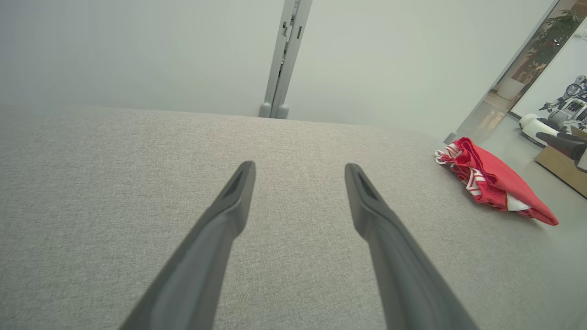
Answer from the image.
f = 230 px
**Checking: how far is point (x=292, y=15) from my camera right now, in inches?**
25.3 inches

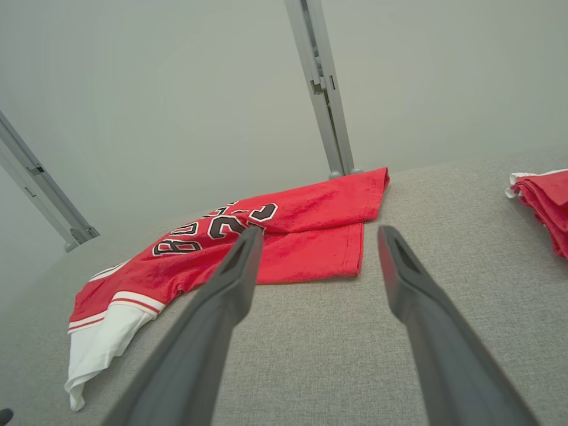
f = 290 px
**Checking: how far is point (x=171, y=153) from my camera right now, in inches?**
37.3 inches

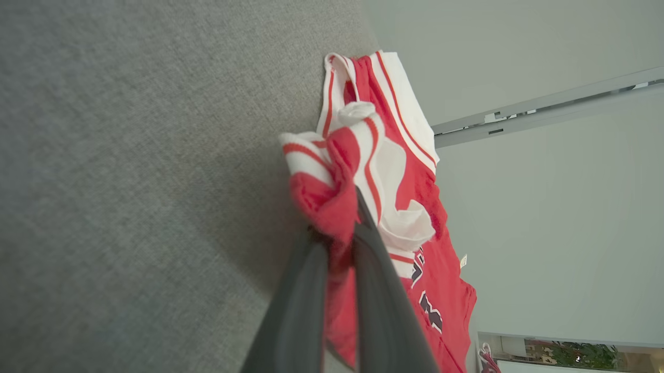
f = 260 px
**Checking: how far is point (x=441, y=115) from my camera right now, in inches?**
27.8 inches

